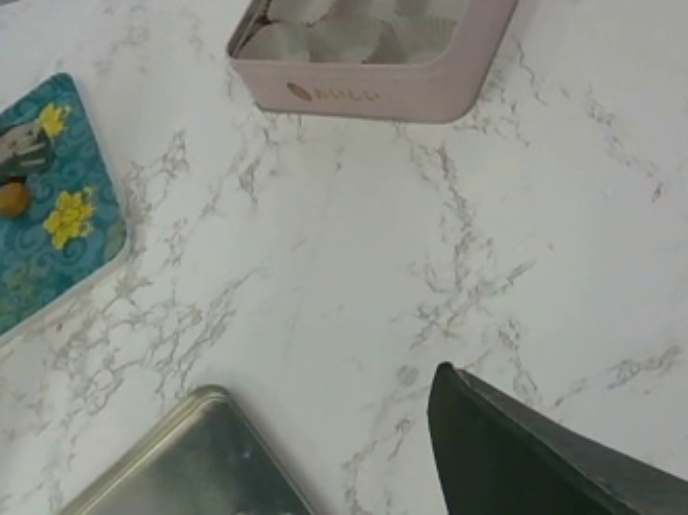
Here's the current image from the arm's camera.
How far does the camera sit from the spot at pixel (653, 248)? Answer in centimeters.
47 centimeters
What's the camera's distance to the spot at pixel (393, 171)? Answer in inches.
22 inches
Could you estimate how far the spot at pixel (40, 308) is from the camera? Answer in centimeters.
61 centimeters
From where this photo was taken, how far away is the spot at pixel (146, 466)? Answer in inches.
20 inches
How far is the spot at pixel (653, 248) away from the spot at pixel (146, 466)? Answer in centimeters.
33 centimeters
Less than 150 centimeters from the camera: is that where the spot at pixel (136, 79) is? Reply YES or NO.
YES
